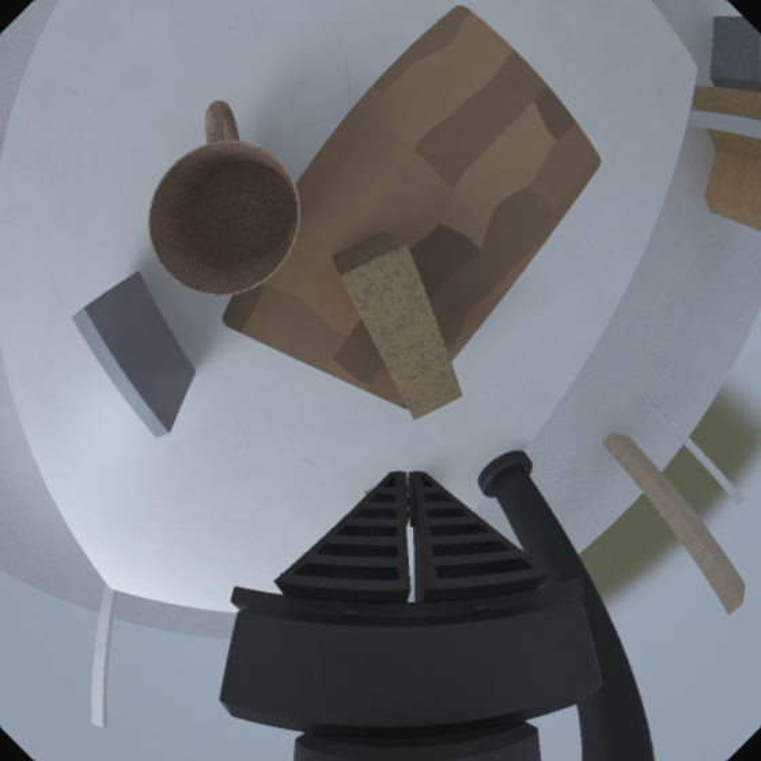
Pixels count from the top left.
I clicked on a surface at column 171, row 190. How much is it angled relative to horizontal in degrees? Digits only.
88
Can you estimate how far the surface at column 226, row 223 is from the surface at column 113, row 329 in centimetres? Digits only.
10.9
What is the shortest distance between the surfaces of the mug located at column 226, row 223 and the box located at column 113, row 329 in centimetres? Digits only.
6.1
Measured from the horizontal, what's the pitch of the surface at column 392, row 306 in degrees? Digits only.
0
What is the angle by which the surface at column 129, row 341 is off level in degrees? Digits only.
90
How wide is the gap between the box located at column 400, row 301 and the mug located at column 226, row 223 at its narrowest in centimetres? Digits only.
3.4
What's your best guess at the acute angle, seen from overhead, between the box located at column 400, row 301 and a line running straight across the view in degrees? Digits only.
67
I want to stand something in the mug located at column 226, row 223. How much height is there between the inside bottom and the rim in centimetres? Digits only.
7.3
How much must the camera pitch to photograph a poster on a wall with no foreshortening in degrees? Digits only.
54
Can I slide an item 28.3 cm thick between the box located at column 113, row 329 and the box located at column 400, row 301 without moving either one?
no
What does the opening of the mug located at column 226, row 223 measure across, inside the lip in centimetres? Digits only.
8.2
